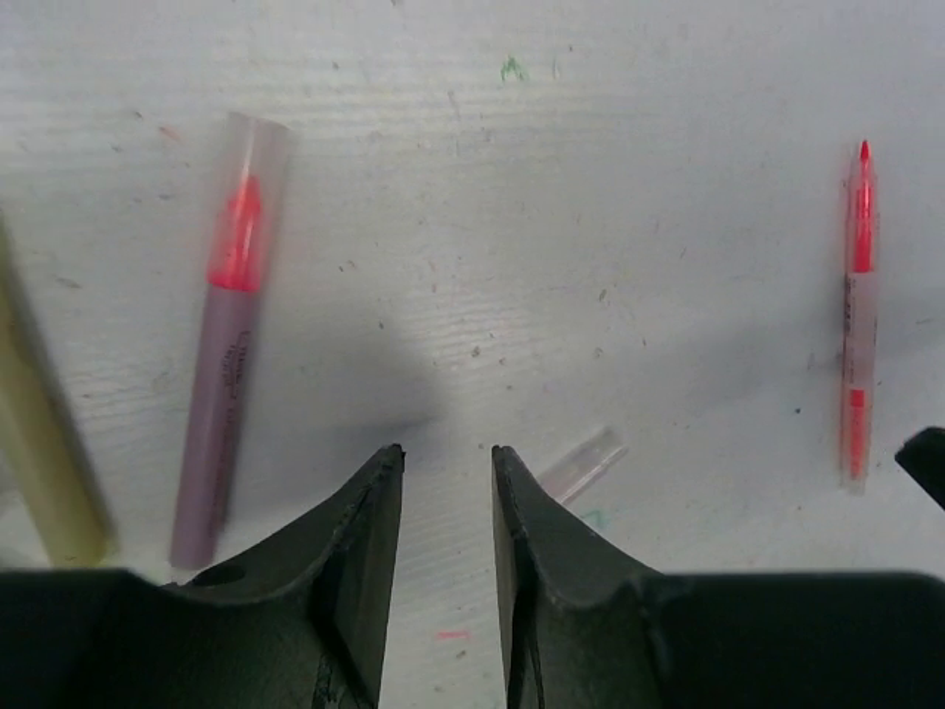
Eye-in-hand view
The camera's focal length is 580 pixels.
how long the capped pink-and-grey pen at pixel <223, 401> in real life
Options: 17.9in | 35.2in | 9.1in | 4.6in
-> 4.6in
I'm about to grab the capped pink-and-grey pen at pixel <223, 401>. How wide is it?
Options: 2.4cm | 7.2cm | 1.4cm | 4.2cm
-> 1.4cm
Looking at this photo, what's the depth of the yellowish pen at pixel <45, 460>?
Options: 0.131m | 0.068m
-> 0.131m
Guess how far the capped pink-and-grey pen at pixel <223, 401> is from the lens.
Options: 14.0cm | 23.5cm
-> 14.0cm
